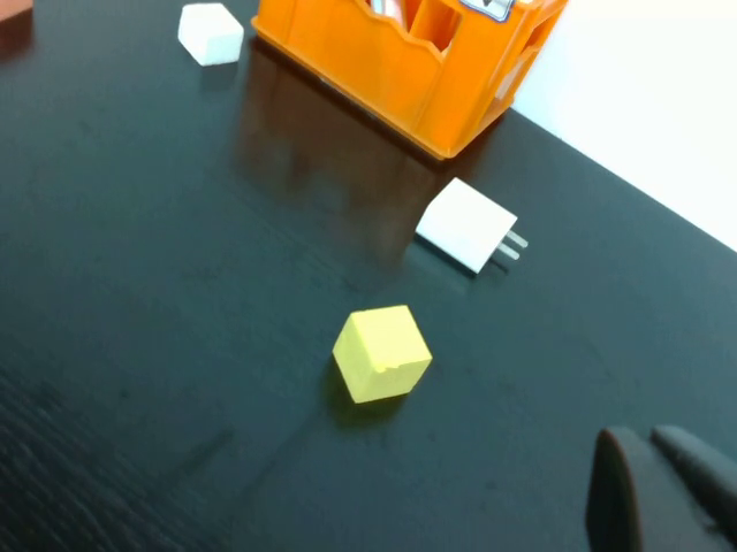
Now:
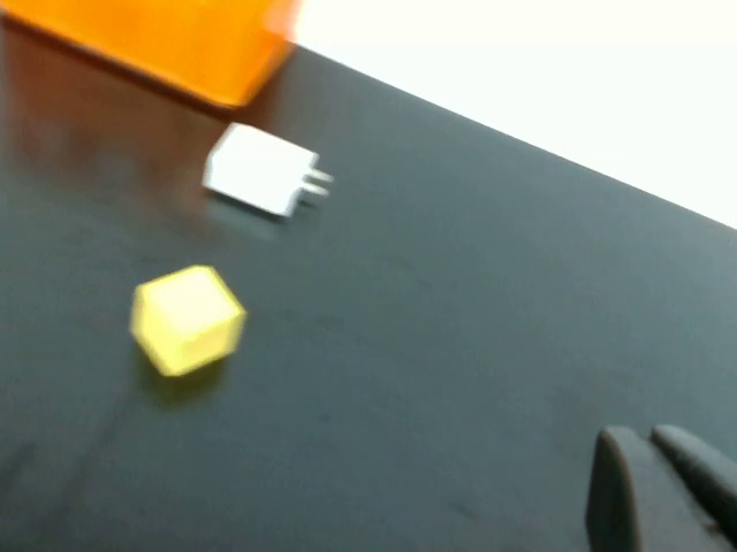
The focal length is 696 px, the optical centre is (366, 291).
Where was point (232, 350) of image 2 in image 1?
[411, 389]
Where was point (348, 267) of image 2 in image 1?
[530, 335]
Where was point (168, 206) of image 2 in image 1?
[375, 242]
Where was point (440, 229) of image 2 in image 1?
[627, 317]
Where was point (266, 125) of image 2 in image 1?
[472, 181]
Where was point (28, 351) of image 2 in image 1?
[239, 348]
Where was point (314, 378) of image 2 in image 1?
[482, 437]
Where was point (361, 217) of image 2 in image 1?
[549, 288]
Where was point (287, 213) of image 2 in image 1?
[479, 269]
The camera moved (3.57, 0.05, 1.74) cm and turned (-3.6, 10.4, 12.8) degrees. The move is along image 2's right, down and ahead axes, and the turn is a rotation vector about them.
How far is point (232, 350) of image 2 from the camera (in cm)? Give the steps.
In image 1: (411, 389)
Lens distortion: small
Without the rotation = (411, 389) rotated by (3.6, -10.4, -12.8) degrees = (301, 347)
Parallax in x = 301 − 232 = 69 px
Pixels from centre = 301 − 366 = -65 px
Depth = (focal length × move right − pixels from centre × move ahead) ÷ parallax = (696 × 3.57 − (-65) × 1.74) ÷ 69 = (2484.72 − (-113.1)) ÷ 69 = 2597.82 ÷ 69 = 37.6 cm
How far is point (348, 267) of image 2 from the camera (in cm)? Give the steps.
In image 1: (530, 335)
Lens distortion: small
Without the rotation = (530, 335) rotated by (3.6, -10.4, -12.8) degrees = (402, 268)
Parallax in x = 402 − 348 = 54 px
Pixels from centre = 402 − 366 = 36 px
Depth = (focal length × move right − pixels from centre × move ahead) ÷ parallax = (696 × 3.57 − 36 × 1.74) ÷ 54 = (2484.72 − 62.64) ÷ 54 = 2422.08 ÷ 54 = 44.9 cm
